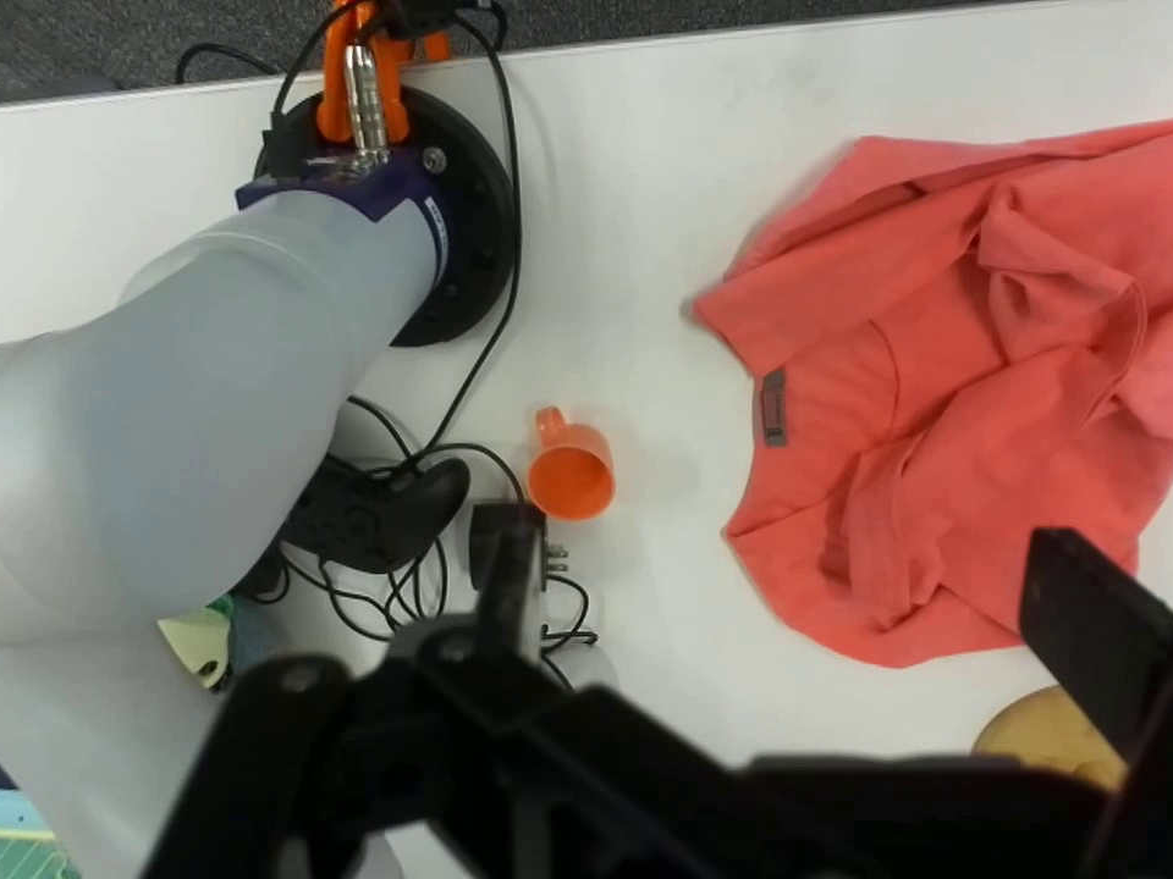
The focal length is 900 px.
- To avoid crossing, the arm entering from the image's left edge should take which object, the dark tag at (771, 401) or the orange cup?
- the orange cup
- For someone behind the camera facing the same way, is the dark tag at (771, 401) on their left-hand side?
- no
